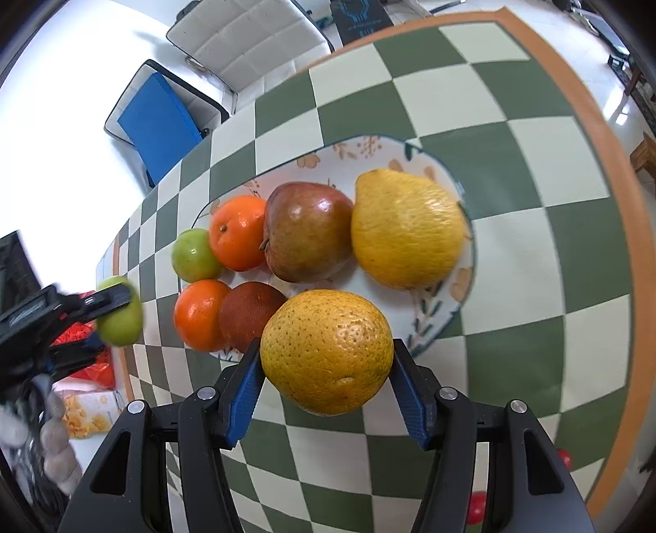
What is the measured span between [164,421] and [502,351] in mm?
187

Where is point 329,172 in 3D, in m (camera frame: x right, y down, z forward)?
(0.003, -0.081, 0.183)

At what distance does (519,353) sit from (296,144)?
257 millimetres

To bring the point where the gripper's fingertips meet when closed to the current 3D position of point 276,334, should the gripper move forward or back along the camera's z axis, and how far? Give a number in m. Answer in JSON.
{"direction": "back", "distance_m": 0.034}

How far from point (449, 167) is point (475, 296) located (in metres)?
0.094

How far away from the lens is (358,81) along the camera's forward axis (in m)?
0.191

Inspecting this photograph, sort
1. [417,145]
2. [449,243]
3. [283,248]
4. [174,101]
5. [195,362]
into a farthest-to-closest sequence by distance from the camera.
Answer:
[174,101] > [195,362] > [417,145] > [283,248] > [449,243]

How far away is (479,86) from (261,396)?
0.354m

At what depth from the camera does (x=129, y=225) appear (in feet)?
1.406

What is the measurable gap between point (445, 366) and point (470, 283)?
0.065 metres

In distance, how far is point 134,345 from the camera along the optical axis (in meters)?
0.394

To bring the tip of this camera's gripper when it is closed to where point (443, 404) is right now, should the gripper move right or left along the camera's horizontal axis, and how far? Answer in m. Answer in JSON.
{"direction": "right", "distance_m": 0.036}

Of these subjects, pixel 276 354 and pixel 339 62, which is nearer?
pixel 276 354

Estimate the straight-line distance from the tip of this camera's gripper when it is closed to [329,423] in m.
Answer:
0.108

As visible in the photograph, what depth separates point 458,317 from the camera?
0.496 feet

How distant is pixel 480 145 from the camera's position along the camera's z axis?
0.471 ft

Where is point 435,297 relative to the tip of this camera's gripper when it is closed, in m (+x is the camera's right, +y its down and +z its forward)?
(0.066, -0.025, 0.015)

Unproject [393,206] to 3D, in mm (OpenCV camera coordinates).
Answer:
(30, -32, 107)

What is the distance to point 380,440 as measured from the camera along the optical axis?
170 millimetres

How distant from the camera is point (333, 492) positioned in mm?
184

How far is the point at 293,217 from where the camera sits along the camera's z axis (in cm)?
13.4

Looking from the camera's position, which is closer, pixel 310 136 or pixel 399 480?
pixel 399 480

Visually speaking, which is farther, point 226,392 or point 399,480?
point 399,480

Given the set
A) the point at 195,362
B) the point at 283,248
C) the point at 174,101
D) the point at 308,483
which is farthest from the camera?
the point at 174,101

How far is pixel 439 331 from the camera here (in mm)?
131

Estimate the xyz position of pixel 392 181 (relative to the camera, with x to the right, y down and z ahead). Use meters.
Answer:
(0.032, -0.046, 0.111)

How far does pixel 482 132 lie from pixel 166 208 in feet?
1.380
